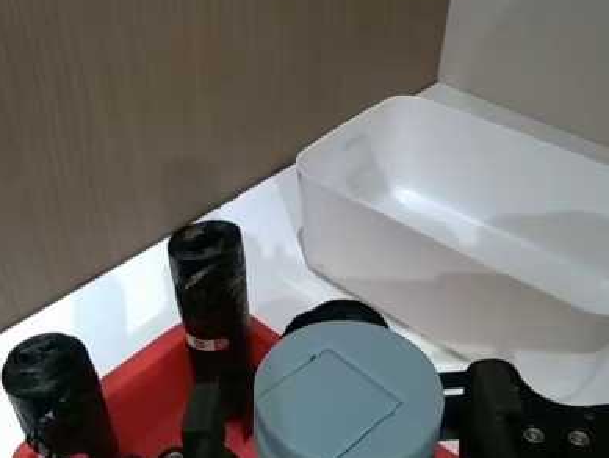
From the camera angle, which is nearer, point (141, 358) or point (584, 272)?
point (141, 358)

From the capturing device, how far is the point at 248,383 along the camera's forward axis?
1.482ft

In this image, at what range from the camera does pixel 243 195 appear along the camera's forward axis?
0.70m

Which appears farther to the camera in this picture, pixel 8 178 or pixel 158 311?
pixel 158 311

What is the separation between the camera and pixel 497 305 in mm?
456

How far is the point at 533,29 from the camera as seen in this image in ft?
2.58

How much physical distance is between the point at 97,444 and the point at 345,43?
0.52m

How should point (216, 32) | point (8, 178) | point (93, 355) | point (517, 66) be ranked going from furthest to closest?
point (517, 66) → point (216, 32) → point (93, 355) → point (8, 178)

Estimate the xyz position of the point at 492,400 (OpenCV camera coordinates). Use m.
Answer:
(0.052, 0.047, 0.171)

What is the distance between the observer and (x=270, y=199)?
693 millimetres

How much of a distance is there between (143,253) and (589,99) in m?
0.58

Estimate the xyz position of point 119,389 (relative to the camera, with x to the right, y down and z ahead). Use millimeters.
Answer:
(-122, 106, 418)

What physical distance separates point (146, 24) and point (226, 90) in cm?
12.2

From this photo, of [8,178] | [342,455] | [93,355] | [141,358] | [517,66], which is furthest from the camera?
[517,66]

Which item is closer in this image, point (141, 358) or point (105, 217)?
point (141, 358)

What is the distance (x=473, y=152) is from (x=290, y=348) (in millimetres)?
487

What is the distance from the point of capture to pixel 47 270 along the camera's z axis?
548 millimetres

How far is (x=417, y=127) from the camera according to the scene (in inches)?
25.79

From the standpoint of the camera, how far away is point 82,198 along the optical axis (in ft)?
1.77

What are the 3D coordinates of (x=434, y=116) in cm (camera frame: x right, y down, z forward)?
(13.7, -11.8, 63.9)

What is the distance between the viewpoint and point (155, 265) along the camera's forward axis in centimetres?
61.1

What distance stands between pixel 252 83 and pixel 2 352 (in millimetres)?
338

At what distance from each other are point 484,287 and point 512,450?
0.31m
